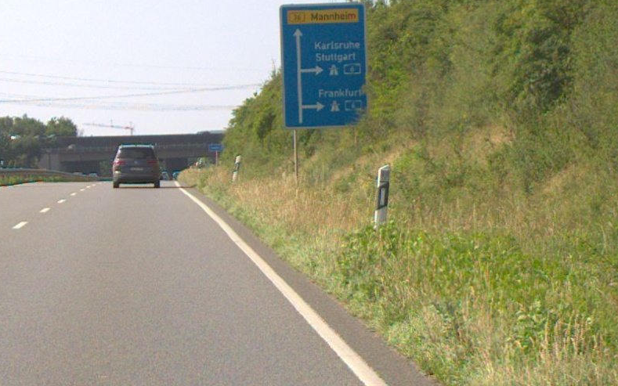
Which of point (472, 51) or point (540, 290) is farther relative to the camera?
point (472, 51)

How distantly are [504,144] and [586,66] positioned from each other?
519cm

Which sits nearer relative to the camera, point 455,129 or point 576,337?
point 576,337

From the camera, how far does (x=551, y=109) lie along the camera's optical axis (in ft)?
146

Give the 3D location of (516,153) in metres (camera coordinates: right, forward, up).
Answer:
(3.36, 43.83, 0.63)

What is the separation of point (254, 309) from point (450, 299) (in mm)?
3755

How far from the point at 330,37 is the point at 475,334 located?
61861mm

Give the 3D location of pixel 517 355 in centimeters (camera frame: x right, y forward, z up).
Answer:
(128, 1671, -100)

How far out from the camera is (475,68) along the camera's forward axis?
2330 inches

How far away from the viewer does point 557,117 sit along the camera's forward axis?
140ft

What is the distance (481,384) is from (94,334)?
16.2 ft

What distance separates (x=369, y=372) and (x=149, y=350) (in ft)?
7.10

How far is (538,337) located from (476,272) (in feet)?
18.1

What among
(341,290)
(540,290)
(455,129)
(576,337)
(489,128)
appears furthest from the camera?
(455,129)

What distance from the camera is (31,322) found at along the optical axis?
71.4 feet

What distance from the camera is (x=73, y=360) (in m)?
18.3

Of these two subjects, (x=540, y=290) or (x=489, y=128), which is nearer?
(x=540, y=290)

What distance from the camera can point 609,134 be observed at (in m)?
38.2

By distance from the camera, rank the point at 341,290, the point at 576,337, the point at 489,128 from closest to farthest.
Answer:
1. the point at 576,337
2. the point at 341,290
3. the point at 489,128

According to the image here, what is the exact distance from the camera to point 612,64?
4258cm

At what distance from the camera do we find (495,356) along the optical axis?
17138 millimetres

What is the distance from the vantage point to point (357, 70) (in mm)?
78521

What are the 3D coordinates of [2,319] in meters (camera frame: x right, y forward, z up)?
(-2.52, 22.00, -1.03)
